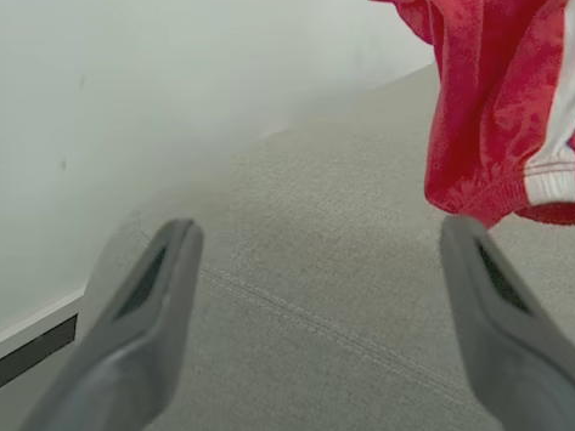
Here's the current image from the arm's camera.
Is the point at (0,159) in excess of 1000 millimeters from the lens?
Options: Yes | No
No
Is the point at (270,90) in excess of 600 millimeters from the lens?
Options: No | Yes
Yes
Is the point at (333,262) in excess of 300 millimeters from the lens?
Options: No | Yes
Yes
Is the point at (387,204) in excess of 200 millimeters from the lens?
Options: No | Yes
Yes
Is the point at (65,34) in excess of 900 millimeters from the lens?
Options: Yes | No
No
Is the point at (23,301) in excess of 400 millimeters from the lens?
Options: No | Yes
Yes
